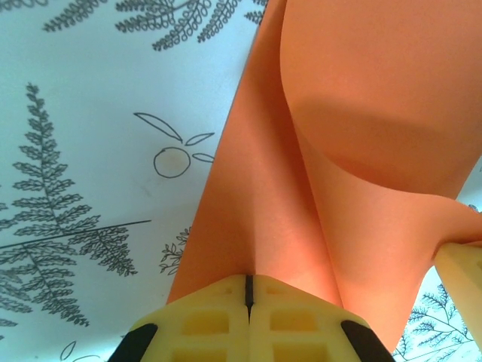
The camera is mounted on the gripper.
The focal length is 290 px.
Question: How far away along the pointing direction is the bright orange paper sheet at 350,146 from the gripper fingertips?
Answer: 12 millimetres

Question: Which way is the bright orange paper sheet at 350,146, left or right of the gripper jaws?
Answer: Right

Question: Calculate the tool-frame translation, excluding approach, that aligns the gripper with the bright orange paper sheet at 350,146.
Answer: 29 millimetres right; 44 millimetres up

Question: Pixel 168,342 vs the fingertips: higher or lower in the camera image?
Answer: Lower

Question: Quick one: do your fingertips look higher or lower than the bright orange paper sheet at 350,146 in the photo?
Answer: Lower

